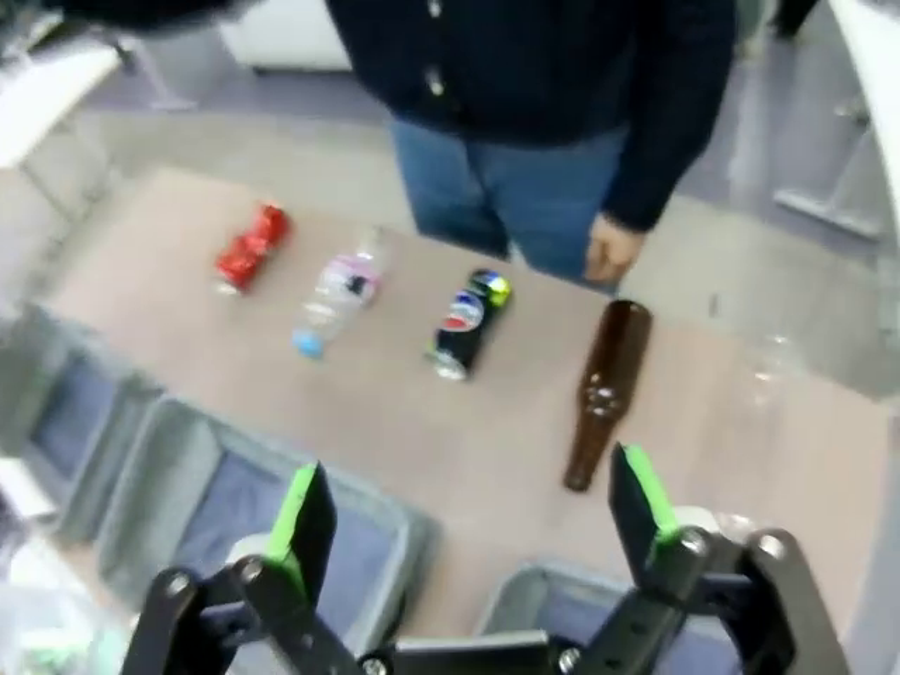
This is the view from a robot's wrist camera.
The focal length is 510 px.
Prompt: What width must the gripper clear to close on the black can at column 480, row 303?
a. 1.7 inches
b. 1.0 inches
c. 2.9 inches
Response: a.

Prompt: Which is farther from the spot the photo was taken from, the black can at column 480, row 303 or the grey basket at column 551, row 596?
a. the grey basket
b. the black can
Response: b.

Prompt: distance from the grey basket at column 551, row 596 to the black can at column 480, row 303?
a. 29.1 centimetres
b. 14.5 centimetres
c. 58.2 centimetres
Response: a.

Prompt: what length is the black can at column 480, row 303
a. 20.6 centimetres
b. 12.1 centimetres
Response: b.

